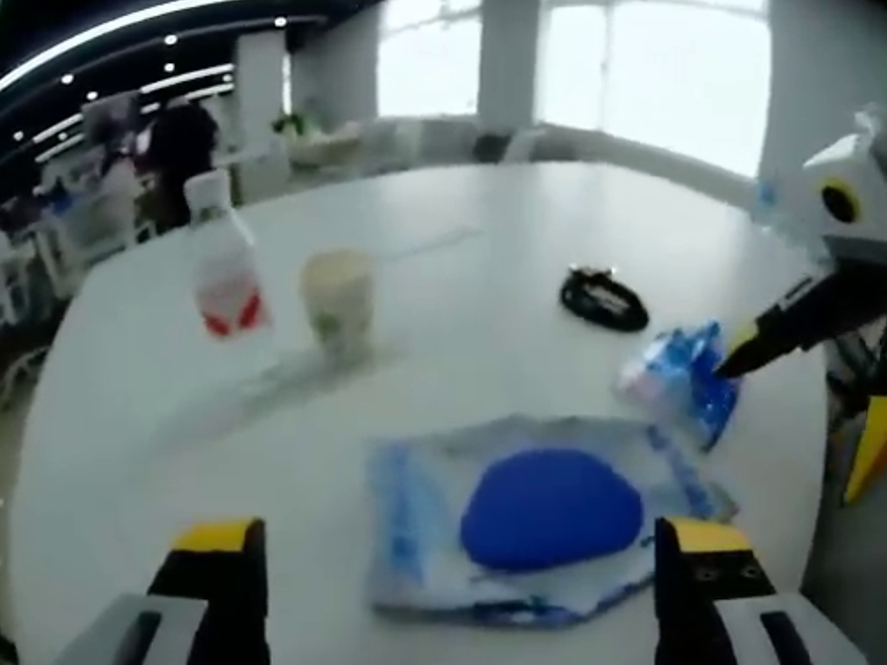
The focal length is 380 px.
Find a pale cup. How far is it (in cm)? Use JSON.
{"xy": [337, 298], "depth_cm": 26.8}
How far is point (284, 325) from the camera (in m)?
0.358
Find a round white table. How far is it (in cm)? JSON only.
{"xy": [461, 216], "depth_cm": 66.7}
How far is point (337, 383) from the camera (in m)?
0.291
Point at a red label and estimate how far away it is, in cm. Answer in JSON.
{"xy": [226, 279], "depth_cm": 21.2}
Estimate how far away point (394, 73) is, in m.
3.240
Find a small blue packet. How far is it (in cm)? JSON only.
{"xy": [681, 385], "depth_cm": 24.4}
